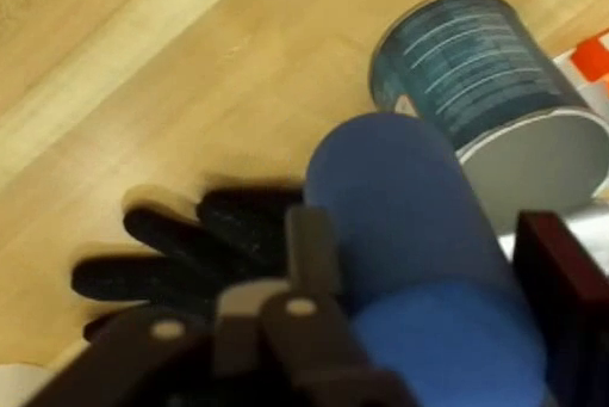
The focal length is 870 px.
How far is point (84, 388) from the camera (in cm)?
10.5
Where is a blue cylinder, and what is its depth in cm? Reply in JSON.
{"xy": [443, 324], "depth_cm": 13.6}
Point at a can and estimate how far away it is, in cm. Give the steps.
Location: (465, 73)
Endpoints: (405, 14), (584, 205)
Size in the image = sqrt((584 - 405)^2 + (205 - 14)^2) = 262 px
Physical size: about 10.9 cm
Distance = focal length * physical size / size in the image = 870 * 10.9 / 262 = 36.2 cm
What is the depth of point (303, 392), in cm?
9.9
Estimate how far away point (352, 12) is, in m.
0.374
